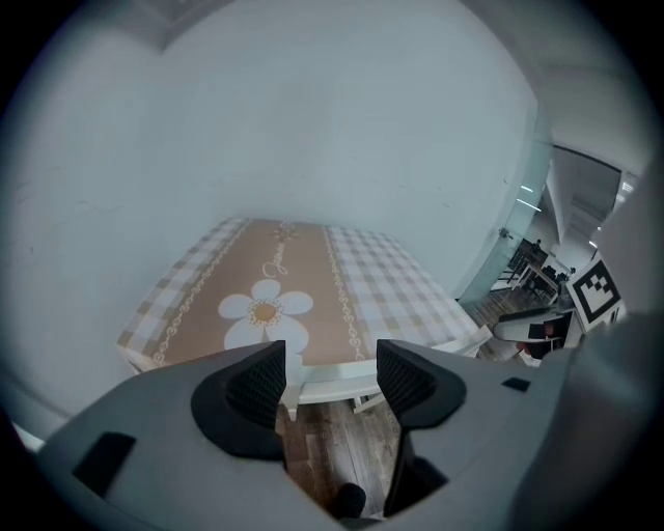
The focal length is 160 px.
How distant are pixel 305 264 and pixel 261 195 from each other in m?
0.44

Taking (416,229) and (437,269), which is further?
(437,269)

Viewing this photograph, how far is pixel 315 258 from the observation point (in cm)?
44.7

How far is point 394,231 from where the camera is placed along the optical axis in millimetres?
859

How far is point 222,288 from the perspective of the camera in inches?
11.00

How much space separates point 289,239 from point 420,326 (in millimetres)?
456

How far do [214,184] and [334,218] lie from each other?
577mm

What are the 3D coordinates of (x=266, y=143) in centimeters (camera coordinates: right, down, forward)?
(-27.7, -49.3, 50.9)

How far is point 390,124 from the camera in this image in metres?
0.54

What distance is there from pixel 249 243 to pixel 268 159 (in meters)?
0.38

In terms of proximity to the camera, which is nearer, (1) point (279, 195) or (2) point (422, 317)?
(2) point (422, 317)

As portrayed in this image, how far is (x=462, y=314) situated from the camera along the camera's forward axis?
359 millimetres

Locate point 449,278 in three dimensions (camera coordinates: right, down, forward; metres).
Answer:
(1.050, 0.119, 1.250)

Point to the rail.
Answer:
(337, 392)

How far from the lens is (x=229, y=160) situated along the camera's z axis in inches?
19.96

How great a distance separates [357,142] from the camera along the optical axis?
1.882 feet

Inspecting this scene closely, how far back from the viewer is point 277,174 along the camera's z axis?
0.59 meters
